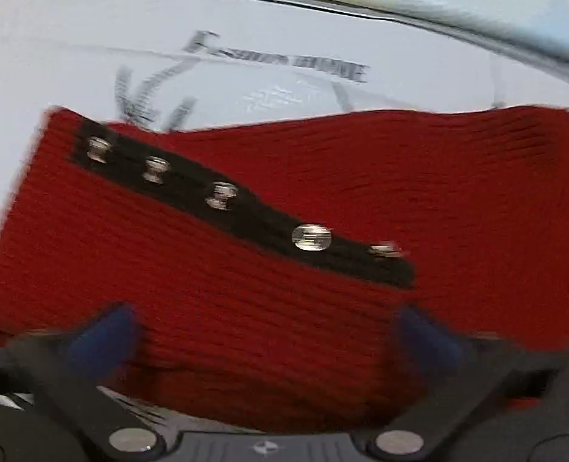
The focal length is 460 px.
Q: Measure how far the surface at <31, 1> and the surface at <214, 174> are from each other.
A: 0.305m.
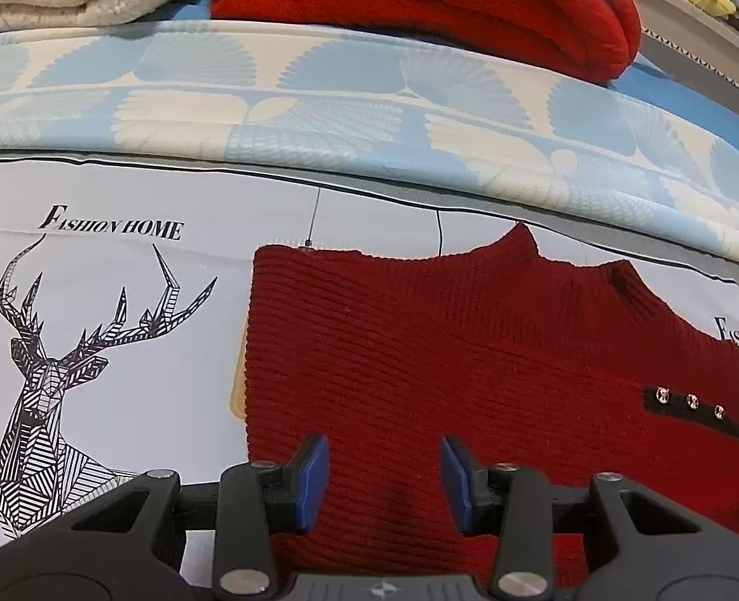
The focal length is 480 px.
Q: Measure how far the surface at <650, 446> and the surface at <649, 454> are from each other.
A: 0.007m.
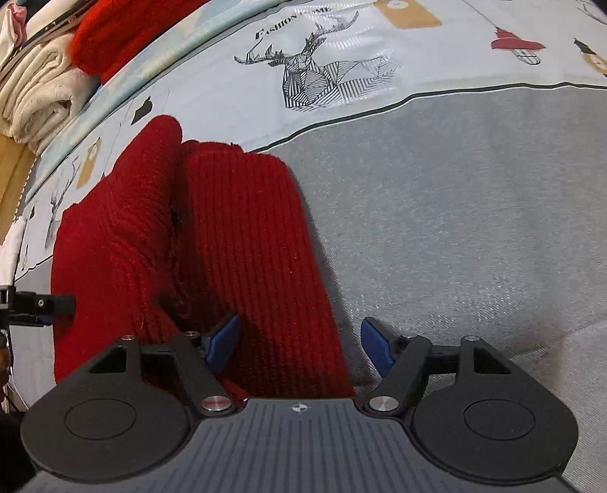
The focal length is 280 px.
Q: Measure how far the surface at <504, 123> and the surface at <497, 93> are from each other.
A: 0.038m.
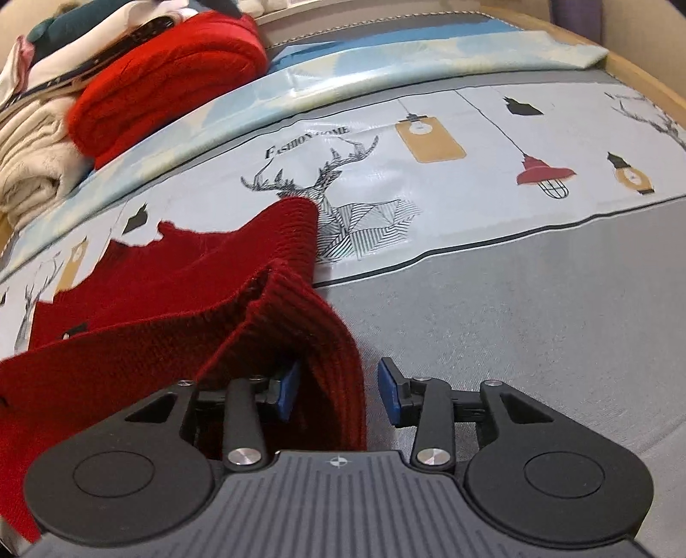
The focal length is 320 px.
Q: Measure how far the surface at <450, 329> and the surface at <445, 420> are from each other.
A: 0.150m.
